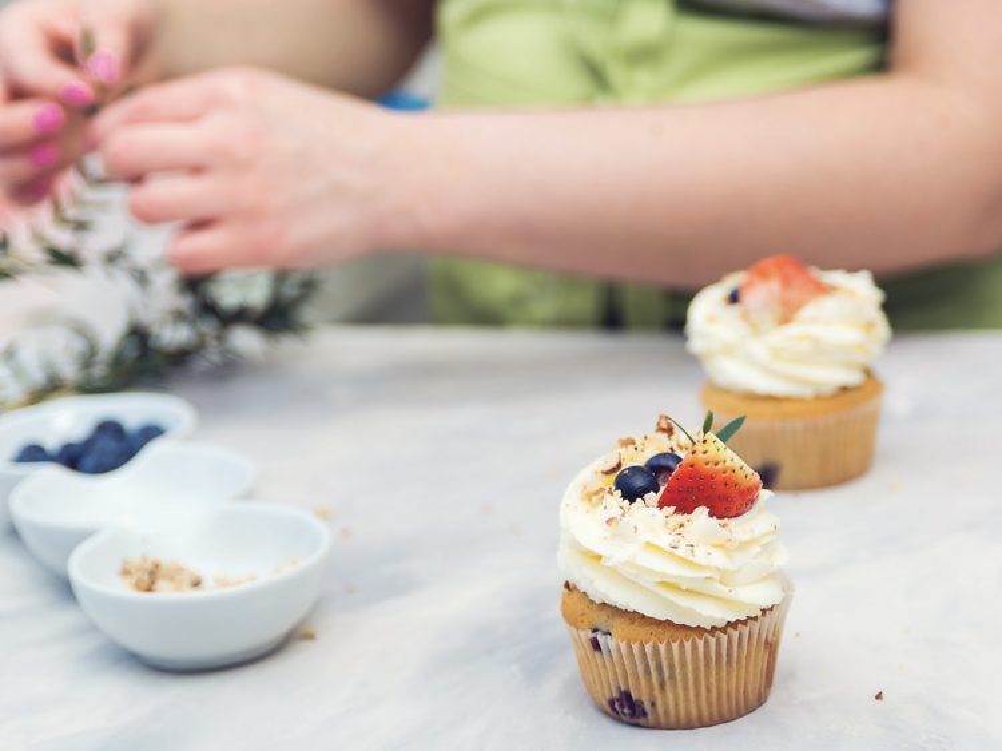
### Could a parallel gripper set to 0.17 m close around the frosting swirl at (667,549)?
yep

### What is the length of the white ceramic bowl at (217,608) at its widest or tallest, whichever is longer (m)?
approximately 0.077 m

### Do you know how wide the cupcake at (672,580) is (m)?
approximately 0.064 m

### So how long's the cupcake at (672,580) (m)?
approximately 0.093 m

